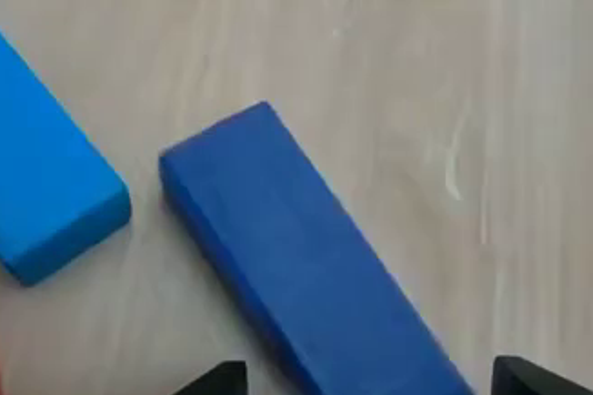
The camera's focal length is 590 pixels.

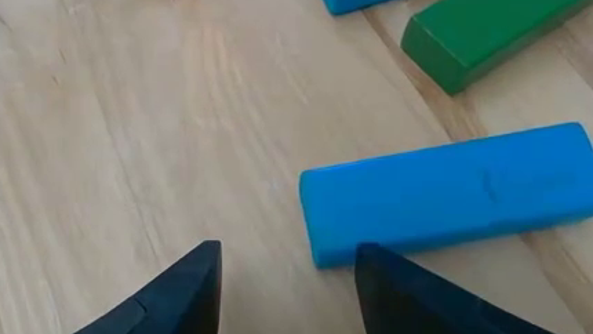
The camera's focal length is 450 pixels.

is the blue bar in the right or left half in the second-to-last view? left
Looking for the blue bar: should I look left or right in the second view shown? right
